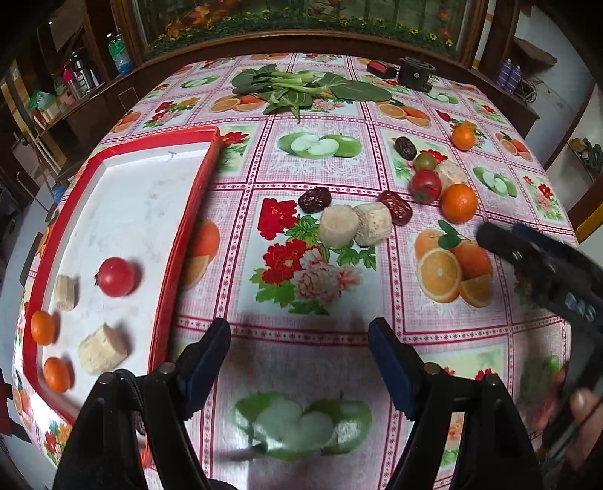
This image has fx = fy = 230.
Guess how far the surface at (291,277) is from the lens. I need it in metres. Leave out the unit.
0.159
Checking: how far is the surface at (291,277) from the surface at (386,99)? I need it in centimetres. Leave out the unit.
31.4
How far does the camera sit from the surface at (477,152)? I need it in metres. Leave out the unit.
0.234
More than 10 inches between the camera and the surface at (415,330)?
no
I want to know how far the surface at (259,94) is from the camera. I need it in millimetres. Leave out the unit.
272
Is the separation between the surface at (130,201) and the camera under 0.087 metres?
no
